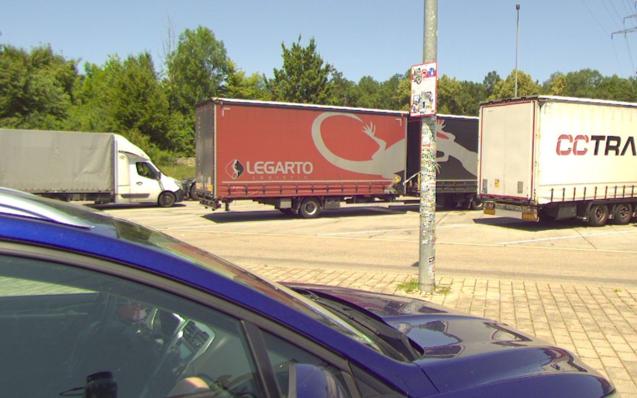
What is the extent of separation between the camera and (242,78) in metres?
44.1

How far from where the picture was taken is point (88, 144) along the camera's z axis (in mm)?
22533

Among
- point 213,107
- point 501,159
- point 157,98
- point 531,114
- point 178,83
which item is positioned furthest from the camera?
point 178,83

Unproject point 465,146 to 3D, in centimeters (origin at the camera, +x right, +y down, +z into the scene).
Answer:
(643, -218, 2237)

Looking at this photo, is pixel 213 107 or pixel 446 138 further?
pixel 446 138

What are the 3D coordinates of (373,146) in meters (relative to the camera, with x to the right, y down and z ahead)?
(2.14, -1.95, 20.26)

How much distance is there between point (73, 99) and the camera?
44296mm

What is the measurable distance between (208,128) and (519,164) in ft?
33.2

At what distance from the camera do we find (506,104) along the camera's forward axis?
16.1 meters

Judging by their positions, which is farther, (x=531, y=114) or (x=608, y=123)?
(x=608, y=123)

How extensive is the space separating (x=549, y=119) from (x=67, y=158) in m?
18.6

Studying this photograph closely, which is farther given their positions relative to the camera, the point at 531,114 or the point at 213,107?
the point at 213,107

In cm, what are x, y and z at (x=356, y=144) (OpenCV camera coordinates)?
(149, -200, 1996)

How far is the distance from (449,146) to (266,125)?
325 inches

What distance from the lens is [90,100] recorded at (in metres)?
42.8

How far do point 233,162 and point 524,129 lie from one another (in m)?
9.50

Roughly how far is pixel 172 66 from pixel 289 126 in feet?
87.0

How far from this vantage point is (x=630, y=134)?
17391mm

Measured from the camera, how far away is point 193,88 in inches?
1643

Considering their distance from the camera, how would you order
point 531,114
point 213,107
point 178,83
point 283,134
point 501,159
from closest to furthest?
point 531,114 → point 501,159 → point 213,107 → point 283,134 → point 178,83

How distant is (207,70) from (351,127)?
82.1ft

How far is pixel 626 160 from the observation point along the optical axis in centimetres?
1735

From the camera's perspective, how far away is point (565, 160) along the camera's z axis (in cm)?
1596
